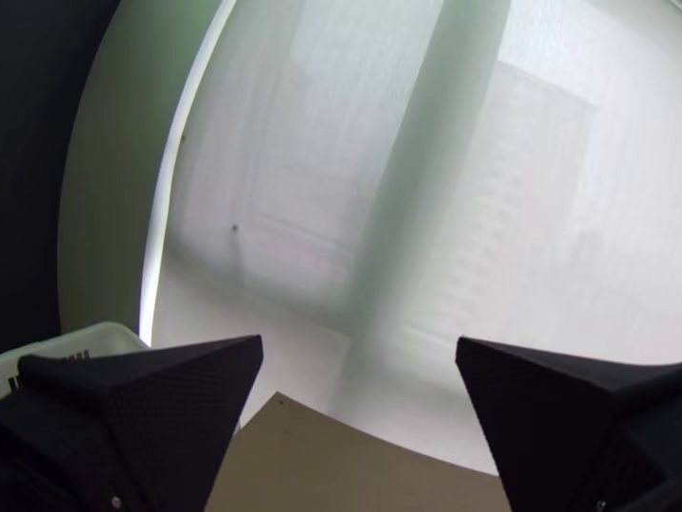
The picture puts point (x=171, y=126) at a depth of 637 mm.
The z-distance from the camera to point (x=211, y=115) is 621 mm.
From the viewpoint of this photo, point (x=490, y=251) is 528 mm away.
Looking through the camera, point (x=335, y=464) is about 473 mm away.
